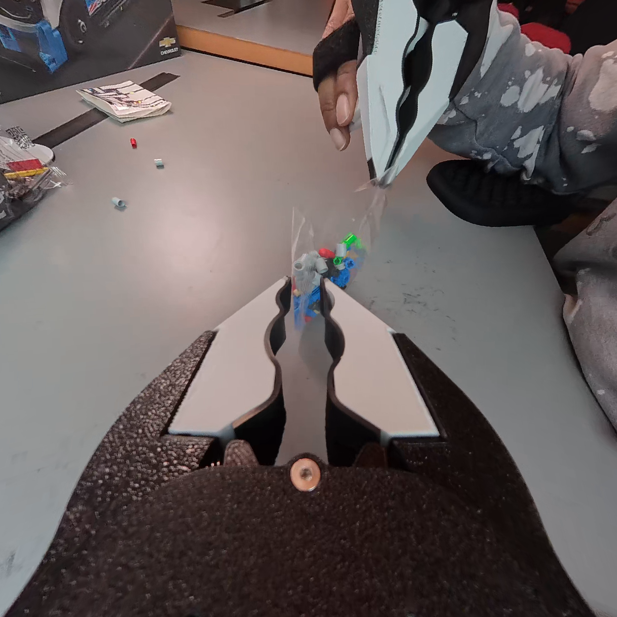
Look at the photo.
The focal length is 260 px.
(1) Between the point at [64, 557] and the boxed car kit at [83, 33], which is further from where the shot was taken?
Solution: The farther one is the boxed car kit at [83, 33].
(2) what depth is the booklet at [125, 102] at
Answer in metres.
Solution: I'd estimate 0.365 metres.
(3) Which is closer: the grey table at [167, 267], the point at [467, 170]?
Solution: I'd say the grey table at [167, 267].
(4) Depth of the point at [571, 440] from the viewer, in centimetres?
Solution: Looks like 17.8 centimetres.
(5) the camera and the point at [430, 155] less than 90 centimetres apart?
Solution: Yes.
